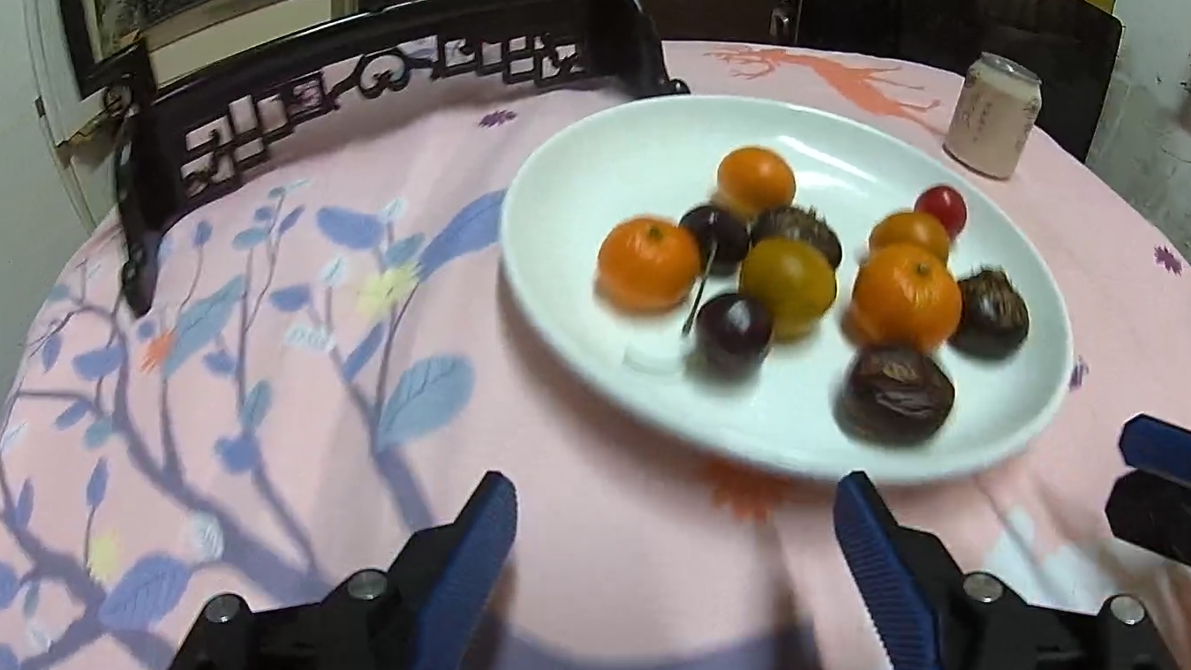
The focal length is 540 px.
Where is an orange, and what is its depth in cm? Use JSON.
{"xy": [651, 259], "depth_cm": 19.4}
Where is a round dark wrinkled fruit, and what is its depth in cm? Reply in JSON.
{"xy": [993, 327], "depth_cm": 19.7}
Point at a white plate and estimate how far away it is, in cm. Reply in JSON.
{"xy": [651, 156], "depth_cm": 28.1}
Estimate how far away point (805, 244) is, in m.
0.215
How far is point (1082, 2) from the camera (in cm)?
87.0
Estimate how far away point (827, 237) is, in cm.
22.2
